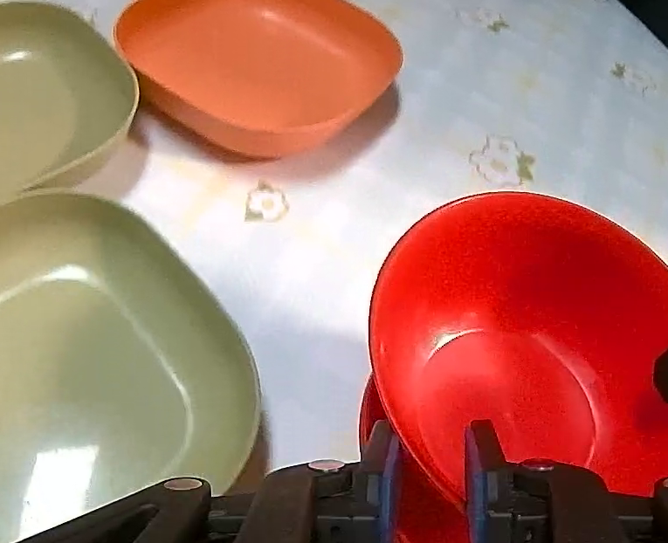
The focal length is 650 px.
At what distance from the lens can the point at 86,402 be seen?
0.214 meters

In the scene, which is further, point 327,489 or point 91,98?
point 91,98

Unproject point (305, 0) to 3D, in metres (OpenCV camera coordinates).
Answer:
(-0.022, -0.165, 0.372)

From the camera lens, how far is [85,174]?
0.255 m

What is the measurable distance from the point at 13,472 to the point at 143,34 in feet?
0.768

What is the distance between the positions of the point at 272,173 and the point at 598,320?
16.7 cm

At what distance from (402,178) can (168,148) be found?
0.116m

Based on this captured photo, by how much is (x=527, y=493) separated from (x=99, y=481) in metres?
0.154

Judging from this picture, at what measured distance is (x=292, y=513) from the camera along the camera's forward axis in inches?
3.34

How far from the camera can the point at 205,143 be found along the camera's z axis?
11.98 inches

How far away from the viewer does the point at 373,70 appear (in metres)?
0.349

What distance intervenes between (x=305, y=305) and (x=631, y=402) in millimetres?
131

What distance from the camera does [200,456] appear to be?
20.4 cm

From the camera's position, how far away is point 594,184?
0.355m

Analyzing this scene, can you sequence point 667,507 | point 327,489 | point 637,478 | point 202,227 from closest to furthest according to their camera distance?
point 667,507 < point 327,489 < point 637,478 < point 202,227

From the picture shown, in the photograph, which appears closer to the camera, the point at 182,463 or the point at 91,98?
the point at 182,463

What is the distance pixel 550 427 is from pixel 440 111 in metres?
0.225

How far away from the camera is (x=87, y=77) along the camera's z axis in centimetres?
29.7

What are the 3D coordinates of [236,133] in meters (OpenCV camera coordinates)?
(-0.044, -0.060, 0.279)

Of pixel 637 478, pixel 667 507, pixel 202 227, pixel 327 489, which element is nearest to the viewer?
pixel 667 507

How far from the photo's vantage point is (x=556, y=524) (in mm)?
77

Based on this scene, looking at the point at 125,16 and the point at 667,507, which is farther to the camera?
the point at 125,16

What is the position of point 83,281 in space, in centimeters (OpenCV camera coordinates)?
(-9.9, 0.4, 24.1)
